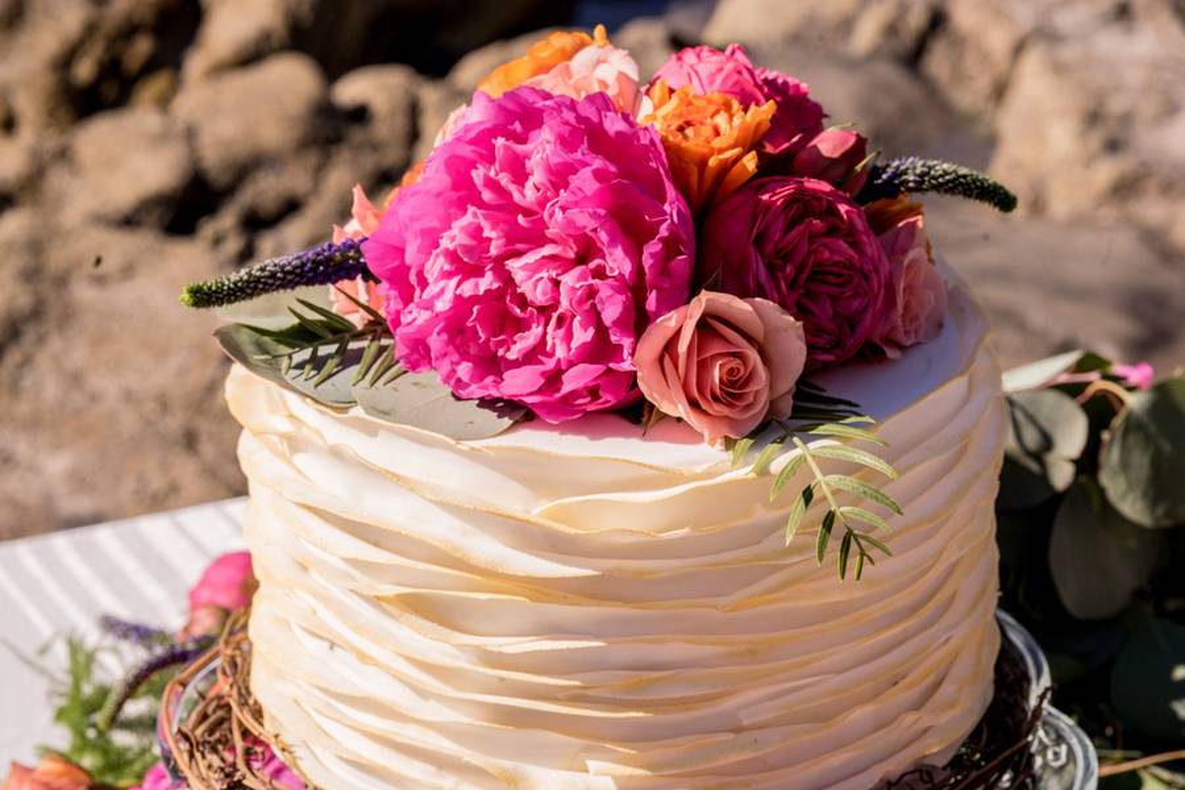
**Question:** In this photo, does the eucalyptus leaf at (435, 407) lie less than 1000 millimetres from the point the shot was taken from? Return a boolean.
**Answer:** True

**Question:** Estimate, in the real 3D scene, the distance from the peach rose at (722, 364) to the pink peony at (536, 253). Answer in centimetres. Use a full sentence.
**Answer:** Between the peach rose at (722, 364) and the pink peony at (536, 253), the distance is 6.2 centimetres.

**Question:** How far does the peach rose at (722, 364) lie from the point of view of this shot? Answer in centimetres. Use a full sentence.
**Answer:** In this image, the depth of the peach rose at (722, 364) is roughly 63.9 centimetres.

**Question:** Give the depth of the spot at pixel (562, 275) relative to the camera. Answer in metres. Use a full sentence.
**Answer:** Relative to the camera, the spot at pixel (562, 275) sits at a depth of 0.635 metres.

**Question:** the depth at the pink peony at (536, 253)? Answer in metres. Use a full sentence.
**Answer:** From the viewpoint of this photo, the pink peony at (536, 253) is 0.635 metres away.

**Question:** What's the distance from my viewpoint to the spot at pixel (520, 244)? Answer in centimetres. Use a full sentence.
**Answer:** From the viewpoint of this photo, the spot at pixel (520, 244) is 64.0 centimetres away.

